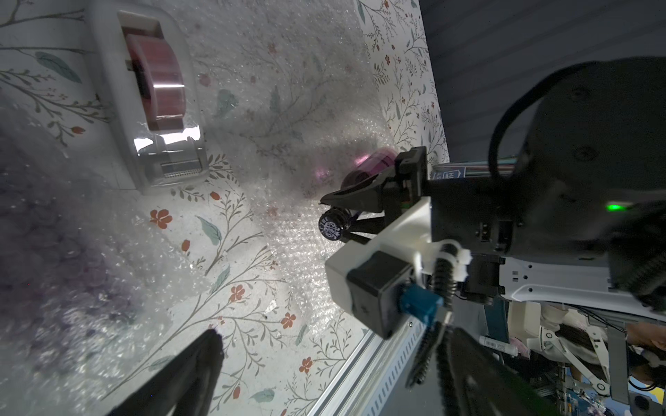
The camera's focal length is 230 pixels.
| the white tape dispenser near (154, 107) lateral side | Left |
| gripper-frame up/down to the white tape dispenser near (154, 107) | Up by 0.073 meters |
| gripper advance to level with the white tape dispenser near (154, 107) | 0.107 meters |
